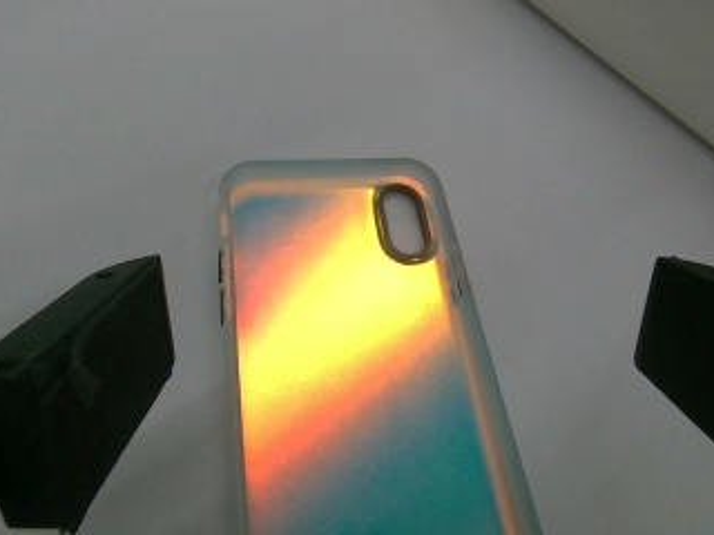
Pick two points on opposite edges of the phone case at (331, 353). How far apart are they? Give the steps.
Actual size ~ 7.5 cm
Edge pixels: (238, 364), (482, 337)
Apparent size = sqrt((482 - 238)**2 + (364 - 337)**2) = 245 px
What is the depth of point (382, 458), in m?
0.130
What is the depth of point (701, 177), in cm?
21.0
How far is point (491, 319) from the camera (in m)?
0.157
